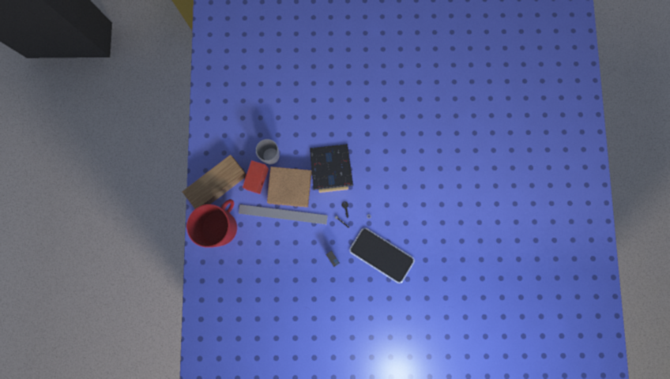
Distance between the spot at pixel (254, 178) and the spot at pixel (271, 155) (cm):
8.9
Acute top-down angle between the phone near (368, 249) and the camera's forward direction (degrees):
56
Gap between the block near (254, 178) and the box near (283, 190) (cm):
1.0
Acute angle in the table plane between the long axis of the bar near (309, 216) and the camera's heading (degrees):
81
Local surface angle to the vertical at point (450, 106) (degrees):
90
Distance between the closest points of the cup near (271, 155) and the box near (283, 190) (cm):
0.8
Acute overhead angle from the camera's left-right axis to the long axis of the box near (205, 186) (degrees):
38
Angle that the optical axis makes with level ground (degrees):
82
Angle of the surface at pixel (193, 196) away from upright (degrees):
90
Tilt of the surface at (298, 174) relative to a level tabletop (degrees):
0
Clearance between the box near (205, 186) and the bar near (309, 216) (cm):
4.8
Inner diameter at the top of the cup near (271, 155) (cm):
5.1
